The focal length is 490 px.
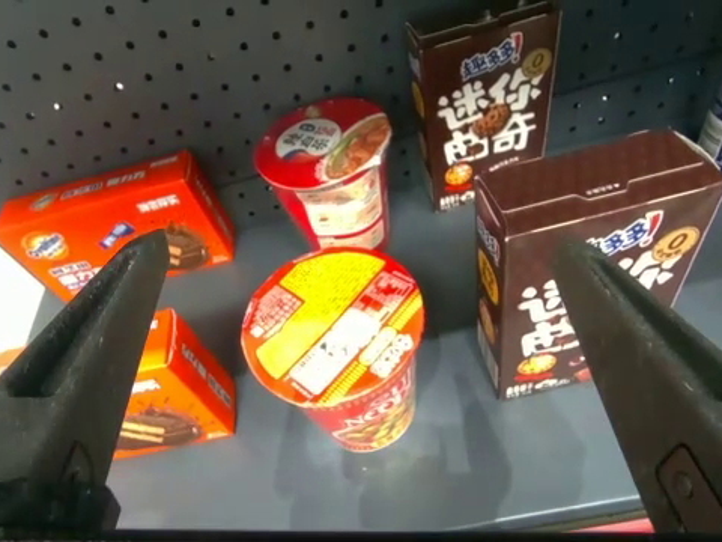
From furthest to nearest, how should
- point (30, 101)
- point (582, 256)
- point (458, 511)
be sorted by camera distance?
1. point (30, 101)
2. point (458, 511)
3. point (582, 256)

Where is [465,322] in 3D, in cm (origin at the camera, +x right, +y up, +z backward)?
(7.4, -3.7, -36.4)

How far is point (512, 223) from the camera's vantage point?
0.212m

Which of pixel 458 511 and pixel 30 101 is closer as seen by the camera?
pixel 458 511

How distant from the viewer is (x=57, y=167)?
397 millimetres

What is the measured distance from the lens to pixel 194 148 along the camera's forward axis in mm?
409

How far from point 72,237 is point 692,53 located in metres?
0.530

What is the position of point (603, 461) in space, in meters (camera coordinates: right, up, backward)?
(0.136, -0.107, -0.288)

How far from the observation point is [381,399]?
0.812 feet

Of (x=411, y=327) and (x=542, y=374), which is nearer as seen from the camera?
(x=411, y=327)

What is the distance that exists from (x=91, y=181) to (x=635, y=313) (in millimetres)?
418

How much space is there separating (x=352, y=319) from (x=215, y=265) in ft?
0.804

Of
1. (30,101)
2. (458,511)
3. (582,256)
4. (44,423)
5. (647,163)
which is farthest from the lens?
(30,101)

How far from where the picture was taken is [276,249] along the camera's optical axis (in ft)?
1.492

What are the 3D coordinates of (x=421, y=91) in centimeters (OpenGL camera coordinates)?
(4.2, 12.8, -35.5)

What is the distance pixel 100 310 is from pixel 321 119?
0.316m

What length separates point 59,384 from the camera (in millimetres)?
76

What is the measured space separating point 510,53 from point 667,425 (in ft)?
1.015

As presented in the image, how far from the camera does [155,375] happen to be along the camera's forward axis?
0.261 m

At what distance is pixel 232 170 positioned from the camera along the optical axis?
17.17 inches

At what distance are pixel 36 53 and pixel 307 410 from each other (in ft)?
1.028

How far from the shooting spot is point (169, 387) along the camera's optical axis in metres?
0.272

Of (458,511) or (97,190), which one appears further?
(97,190)
